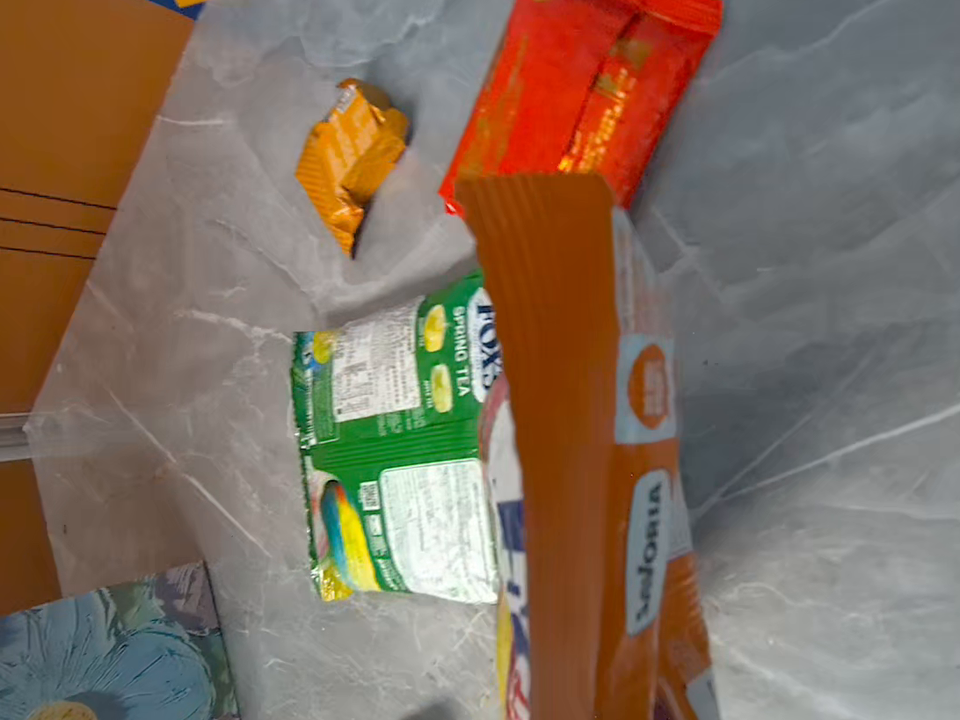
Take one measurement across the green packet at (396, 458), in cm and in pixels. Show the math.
True size ~ 12.0 cm
Opposite edges: (396, 306), (396, 591)
Size in pixels = 591 - 306 = 285 px
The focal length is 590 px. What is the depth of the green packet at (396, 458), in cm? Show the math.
Distance from the camera = focal length * true size / size in pixels = 590 * 12.0 / 285 = 24.8 cm
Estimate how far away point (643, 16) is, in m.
0.197
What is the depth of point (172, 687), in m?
0.389
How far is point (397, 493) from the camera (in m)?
0.261
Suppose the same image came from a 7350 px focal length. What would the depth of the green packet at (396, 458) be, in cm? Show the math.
Distance from the camera = focal length * true size / size in pixels = 7350 * 12.0 / 285 = 309.5 cm
